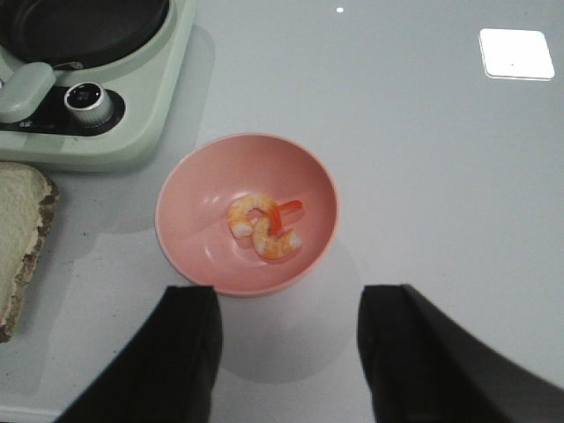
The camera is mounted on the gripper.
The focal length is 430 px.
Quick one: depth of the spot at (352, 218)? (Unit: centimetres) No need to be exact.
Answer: 38
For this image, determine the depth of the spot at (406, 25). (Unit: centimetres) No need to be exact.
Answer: 50
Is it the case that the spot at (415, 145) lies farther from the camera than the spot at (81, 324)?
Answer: Yep
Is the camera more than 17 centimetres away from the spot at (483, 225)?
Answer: Yep
